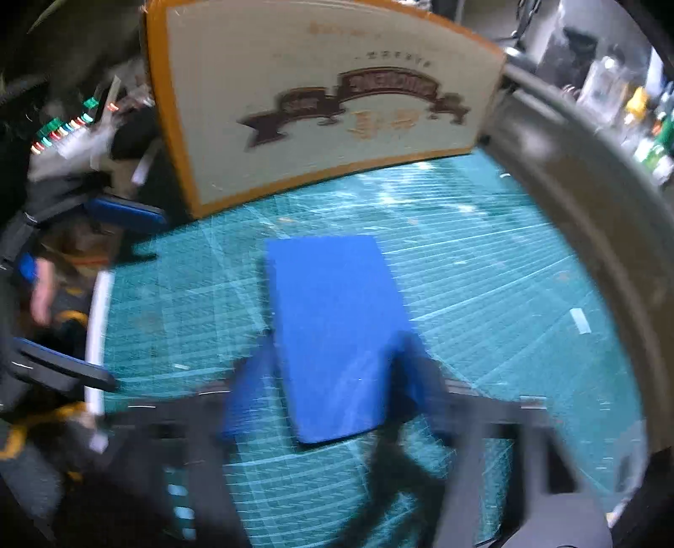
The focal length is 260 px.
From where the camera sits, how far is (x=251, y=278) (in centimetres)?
14.8

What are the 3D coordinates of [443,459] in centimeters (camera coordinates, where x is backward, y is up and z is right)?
(-9.5, -9.2, 5.3)

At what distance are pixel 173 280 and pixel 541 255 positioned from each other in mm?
303

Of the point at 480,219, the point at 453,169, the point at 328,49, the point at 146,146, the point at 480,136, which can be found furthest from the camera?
the point at 480,136

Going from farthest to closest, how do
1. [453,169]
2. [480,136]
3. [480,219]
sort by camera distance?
1. [480,136]
2. [453,169]
3. [480,219]

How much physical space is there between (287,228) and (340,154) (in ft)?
0.255

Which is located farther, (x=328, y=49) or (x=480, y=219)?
(x=480, y=219)

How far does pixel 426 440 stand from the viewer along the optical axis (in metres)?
0.101

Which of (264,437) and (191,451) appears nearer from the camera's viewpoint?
(191,451)

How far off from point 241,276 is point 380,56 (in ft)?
0.592

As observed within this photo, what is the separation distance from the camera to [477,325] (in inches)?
5.56

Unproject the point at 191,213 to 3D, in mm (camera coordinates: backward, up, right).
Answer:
(-165, 42, -103)

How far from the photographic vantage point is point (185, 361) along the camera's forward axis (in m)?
0.113

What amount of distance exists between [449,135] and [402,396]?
0.263 meters

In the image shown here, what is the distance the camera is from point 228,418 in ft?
0.210

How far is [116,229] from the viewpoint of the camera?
16.3cm

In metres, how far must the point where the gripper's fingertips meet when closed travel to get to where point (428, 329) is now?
0.053

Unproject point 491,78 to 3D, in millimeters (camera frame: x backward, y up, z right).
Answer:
(-191, 217, 176)

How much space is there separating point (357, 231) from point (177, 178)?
128mm

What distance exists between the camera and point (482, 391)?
4.59 inches

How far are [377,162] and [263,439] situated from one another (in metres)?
0.228

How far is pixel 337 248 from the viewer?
15.4 cm

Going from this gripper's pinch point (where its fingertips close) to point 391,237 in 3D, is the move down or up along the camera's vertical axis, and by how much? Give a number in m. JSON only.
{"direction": "up", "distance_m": 0.060}

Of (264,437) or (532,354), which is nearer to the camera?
(264,437)

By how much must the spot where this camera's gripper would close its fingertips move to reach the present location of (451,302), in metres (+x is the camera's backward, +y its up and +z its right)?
(-0.021, 0.017, 0.072)

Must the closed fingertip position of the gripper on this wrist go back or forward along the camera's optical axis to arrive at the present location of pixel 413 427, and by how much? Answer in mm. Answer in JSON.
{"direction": "back", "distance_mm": 24}

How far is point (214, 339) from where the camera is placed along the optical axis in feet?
0.403
